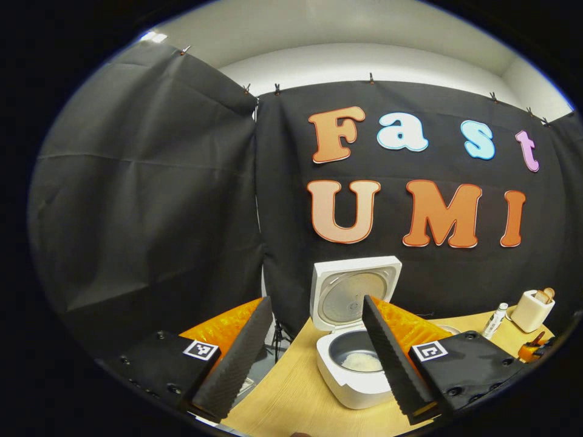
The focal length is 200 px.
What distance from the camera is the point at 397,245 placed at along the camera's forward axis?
69.3 centimetres

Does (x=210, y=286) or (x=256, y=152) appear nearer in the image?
(x=210, y=286)

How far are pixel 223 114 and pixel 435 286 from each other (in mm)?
1299

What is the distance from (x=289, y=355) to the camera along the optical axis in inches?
20.68

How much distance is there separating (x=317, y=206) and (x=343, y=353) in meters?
0.684

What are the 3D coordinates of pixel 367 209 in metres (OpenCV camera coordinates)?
(0.314, -0.042, 0.756)

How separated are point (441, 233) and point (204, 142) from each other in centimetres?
103.9

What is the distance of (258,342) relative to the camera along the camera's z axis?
10.7cm

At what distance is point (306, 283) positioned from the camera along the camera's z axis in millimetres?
946

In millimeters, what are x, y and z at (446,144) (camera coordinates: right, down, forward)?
(643, -368, 570)

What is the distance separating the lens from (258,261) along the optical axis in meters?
0.965

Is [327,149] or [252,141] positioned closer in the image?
[327,149]

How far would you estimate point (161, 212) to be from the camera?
51.0 cm

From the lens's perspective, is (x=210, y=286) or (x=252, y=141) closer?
(x=210, y=286)

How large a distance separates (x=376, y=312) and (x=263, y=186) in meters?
0.940

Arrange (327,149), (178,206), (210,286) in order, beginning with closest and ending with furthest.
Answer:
(178,206) < (210,286) < (327,149)

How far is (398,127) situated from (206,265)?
3.342 feet

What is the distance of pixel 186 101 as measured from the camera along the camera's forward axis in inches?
21.61

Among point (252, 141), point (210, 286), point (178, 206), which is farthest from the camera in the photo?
point (252, 141)

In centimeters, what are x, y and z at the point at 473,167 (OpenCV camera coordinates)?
(74.9, -25.3, 51.6)

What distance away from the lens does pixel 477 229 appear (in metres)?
0.519

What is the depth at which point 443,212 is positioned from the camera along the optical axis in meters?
0.593

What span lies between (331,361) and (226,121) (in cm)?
109.9
